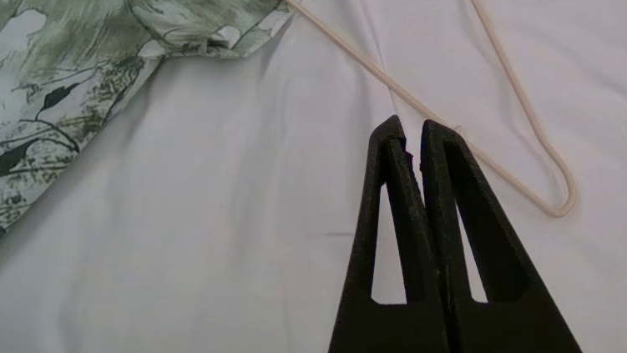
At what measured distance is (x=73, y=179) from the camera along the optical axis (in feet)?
0.979

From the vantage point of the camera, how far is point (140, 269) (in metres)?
0.278

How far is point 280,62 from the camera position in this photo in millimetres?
316

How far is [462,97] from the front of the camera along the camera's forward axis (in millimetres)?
290

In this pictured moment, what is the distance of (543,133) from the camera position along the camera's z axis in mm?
275

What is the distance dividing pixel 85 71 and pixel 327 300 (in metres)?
0.194

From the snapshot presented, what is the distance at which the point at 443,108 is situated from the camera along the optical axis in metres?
0.287

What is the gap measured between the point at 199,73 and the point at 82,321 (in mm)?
146

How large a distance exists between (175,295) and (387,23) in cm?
19.2

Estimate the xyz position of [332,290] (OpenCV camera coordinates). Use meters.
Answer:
(0.010, 0.055, 0.262)

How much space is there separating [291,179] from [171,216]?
0.064m

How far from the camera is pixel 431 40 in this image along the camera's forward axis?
0.309 meters

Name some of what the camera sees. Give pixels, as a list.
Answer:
- thin cream hanger (497,47)

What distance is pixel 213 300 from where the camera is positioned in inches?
10.46

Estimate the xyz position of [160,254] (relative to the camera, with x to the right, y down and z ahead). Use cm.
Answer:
(-7.6, 3.8, 28.0)
